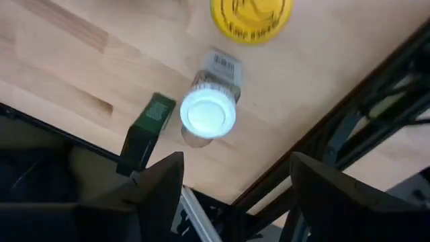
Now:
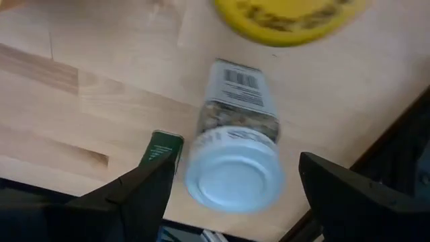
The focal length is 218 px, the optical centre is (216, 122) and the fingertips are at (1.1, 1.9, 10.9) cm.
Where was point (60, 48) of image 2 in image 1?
[100, 16]
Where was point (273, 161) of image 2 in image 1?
[231, 107]
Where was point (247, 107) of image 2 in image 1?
[224, 78]
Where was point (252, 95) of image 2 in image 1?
[229, 72]
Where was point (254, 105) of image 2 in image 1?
[228, 78]
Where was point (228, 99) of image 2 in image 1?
[213, 71]
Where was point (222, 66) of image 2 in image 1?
[213, 52]
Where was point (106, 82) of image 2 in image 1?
[127, 48]
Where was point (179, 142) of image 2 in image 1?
[172, 103]
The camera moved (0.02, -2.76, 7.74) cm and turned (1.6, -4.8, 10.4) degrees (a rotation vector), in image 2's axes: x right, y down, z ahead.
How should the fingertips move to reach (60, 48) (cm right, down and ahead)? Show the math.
Same point in image 1: (100, 16)
Lens distortion: small
Corrected for the turn = (100, 16) rotated by (-1.6, 4.8, -10.4) degrees = (108, 47)
Shift in x = 108 − 60 = 48 px
Pixels from centre = 108 − 216 = -108 px
Depth = (focal length × move right − pixels from centre × move ahead) / shift = (218 × 0.02 − (-108) × 7.74) / 48 = (4.36 − (-835.92)) / 48 = 840.28 / 48 = 17.5 cm
Right of the camera ≈ -12.7 cm
Down from the camera ≈ -6.0 cm
From the fingertips = (right, down, depth) − fingertips = (-12.7, -6.0, 17.5) − (1.1, 1.9, 10.9) = (-13.8, -7.9, 6.6) cm
Would the fingertips close on that exact spot? no
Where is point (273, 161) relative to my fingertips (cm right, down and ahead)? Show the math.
Same point in image 1: (231, 107)
Lens distortion: small
Corrected for the turn = (231, 107) rotated by (-1.6, 4.8, -10.4) degrees = (247, 109)
Shift in y = 109 − 161 = -52 px
Pixels from centre = 109 − 122 = -13 px
Depth = (focal length × move down − pixels from centre × move ahead) / shift = (218 × (-2.76) − (-13) × 7.74) / (-52) = (-601.68 − (-100.62)) / (-52) = -501.06 / (-52) = 9.6 cm
Right of the camera = (x − centre x) × depth / focal length = (273 − 216) × 9.6 / 218 = 2.5 cm
Down from the camera = (y − centre y) × depth / focal length = (161 − 122) × 9.6 / 218 = 1.7 cm
From the fingertips = (right, down, depth) − fingertips = (2.5, 1.7, 9.6) − (1.1, 1.9, 10.9) = (1.4, -0.2, -1.3) cm
Would the fingertips close on that exact spot? yes
